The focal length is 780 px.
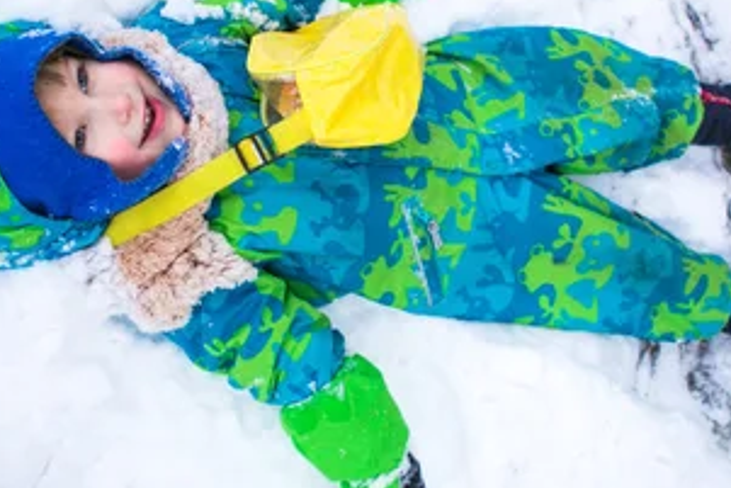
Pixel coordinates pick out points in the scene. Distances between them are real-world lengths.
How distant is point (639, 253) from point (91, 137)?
4.88 feet

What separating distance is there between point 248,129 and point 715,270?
57.3 inches

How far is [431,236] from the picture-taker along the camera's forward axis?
2.09m

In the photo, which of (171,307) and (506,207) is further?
(506,207)

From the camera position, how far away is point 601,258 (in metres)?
2.17

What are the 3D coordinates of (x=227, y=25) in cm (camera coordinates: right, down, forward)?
(-35, -55, 195)

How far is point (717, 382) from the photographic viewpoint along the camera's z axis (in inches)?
102

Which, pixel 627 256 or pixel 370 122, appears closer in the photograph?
pixel 370 122

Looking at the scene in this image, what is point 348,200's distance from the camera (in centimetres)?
196

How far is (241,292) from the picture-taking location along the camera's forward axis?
6.15ft

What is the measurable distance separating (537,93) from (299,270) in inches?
32.4

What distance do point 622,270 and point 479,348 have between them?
50 centimetres

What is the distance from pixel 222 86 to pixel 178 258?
44cm

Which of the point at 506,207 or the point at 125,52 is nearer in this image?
the point at 125,52

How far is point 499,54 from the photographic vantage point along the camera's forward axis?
7.27 ft

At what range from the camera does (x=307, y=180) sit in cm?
192

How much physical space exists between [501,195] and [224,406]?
1.02m

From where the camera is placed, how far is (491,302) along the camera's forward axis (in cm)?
215

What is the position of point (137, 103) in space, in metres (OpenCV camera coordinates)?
(-0.47, -0.29, 1.62)

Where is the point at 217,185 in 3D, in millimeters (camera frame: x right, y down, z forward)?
(-318, -127, 1687)

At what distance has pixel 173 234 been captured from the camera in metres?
1.76
